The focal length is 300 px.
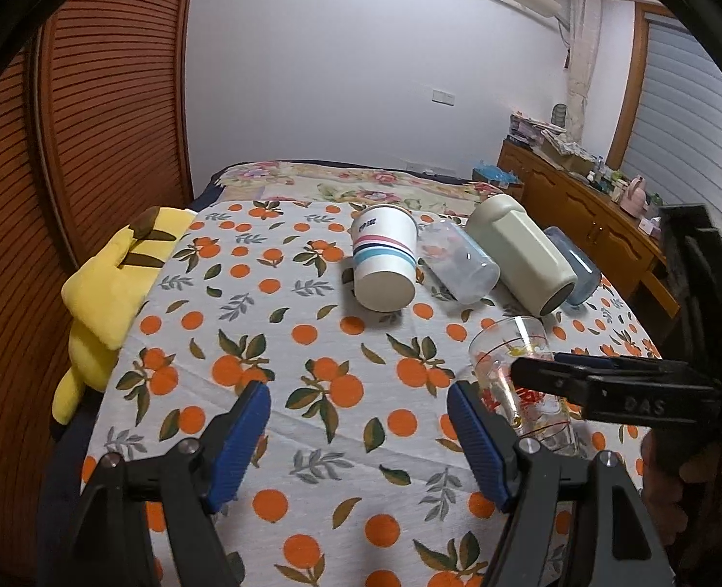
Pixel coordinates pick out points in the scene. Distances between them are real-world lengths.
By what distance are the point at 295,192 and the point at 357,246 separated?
87.6 centimetres

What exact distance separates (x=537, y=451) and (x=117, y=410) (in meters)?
0.24

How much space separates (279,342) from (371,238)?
11.7 centimetres

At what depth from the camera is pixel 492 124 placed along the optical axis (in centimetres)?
191.4

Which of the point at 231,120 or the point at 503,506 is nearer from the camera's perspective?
the point at 503,506

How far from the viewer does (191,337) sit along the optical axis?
0.21m

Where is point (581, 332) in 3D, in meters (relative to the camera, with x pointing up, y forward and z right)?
(-0.045, 0.290, 0.269)

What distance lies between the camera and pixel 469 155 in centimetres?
210.7

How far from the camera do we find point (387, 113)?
1838 mm

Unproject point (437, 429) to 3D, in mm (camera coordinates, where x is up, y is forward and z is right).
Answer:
(-93, 186, 53)

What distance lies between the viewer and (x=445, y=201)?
1.22 m

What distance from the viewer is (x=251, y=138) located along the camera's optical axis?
1.81 metres

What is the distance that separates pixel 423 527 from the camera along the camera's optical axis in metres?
0.13

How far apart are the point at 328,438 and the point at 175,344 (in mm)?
141

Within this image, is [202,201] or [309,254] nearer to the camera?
[309,254]

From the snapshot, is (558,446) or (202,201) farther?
(202,201)

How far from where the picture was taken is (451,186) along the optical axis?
1.39 metres
